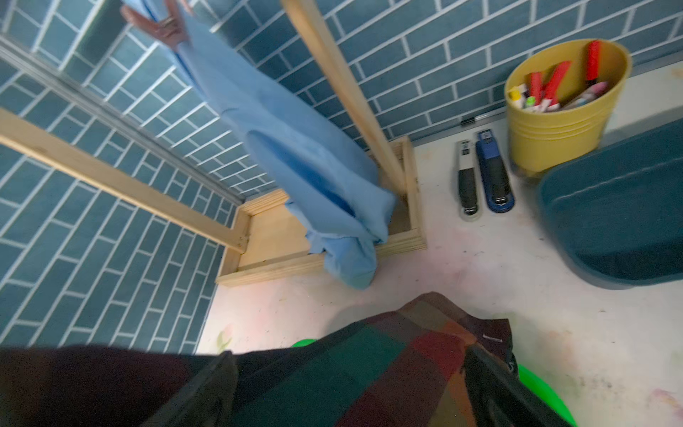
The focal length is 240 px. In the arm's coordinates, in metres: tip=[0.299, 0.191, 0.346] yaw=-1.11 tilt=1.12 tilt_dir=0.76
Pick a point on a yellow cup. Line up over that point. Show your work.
Yellow cup: pixel (553, 137)
Where the gripper would land: (469, 383)
Offset right in the image ≈ 0.177 m
Offset up in the image ≈ 0.247 m
Image right, in the arm's axes = (cos(yaw), sin(yaw)) = (cos(-1.11), sin(-1.11)) = (0.445, -0.896)
Image up, in the arm's axes = (-sin(yaw), cos(yaw)) = (0.896, 0.445)
Move = offset right × image right + offset up × image up = 0.177 × (0.445, -0.896) + 0.247 × (0.896, 0.445) = (0.300, -0.049) m
Goal = tip + move = (0.299, 0.191) + (0.300, -0.049) = (0.599, 0.142) m
Distance to move = √(0.300² + (-0.049)²) = 0.304 m
Lined up already (within 0.02 m)? 0.304 ≥ 0.02, so no
